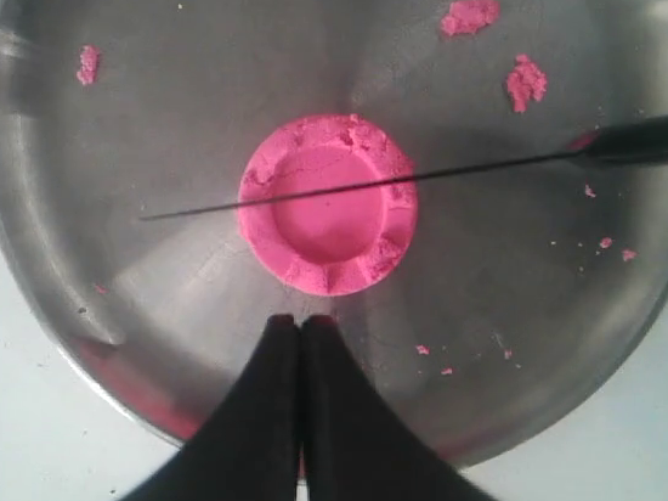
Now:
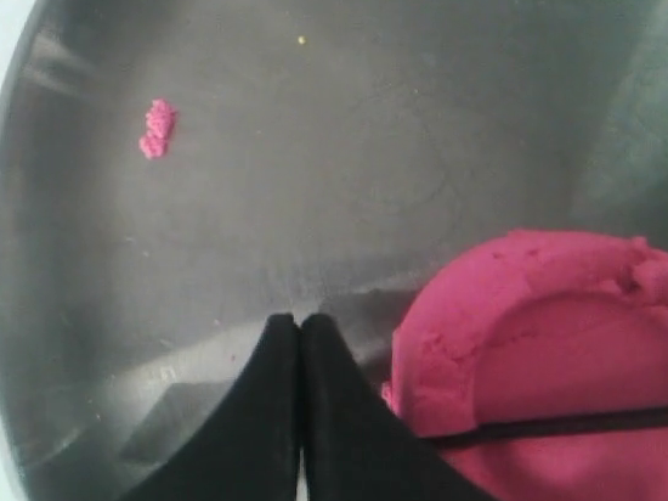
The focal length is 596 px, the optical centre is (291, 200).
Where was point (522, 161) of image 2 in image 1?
[315, 90]
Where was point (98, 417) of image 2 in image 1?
[66, 259]
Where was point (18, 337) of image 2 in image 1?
[9, 214]
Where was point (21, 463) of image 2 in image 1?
[19, 289]
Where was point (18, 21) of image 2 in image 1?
out of view
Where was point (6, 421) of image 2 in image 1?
[7, 265]
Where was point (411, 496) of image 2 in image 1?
on the gripper
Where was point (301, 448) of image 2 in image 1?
on the gripper
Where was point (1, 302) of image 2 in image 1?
out of view
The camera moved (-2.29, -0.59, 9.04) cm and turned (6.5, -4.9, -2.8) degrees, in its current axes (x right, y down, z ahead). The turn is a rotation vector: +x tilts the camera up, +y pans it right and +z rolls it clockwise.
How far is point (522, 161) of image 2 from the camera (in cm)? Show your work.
Match in image 1: (315, 90)
Lens distortion: small
Without the rotation = (315, 90) rotated by (-6.5, 4.9, 2.8) degrees = (369, 161)
Parallax in x = 369 - 522 = -153 px
Pixels from centre = 369 - 291 = 78 px
Depth = (focal length * move right - pixels from centre * move ahead) / parallax = (596 * (-2.29) - 78 * 9.04) / (-153) = (-1364.84 - 705.12) / (-153) = -2069.96 / (-153) = 13.5 cm
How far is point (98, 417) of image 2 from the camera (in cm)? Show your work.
Match in image 1: (66, 259)
Lens distortion: small
Without the rotation = (66, 259) rotated by (-6.5, 4.9, 2.8) degrees = (115, 316)
Parallax in y = 316 - 417 = -101 px
Pixels from centre = 316 - 200 = 116 px
Depth = (focal length * move down - pixels from centre * move ahead) / parallax = (596 * (-0.59) - 116 * 9.04) / (-101) = (-351.64 - 1048.64) / (-101) = -1400.28 / (-101) = 13.9 cm
